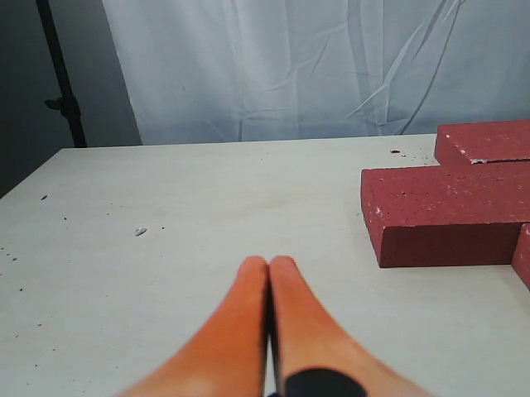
- Along the line the hand is pointing, how far ahead of the fingertips does the speckled brick at (522, 256) lie, in meters? A rough figure will do. Return JSON.
- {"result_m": 0.23}
- Tell me whether the speckled brick at (522, 256) is left or right of the end effector. Return JSON.
- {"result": "right"}
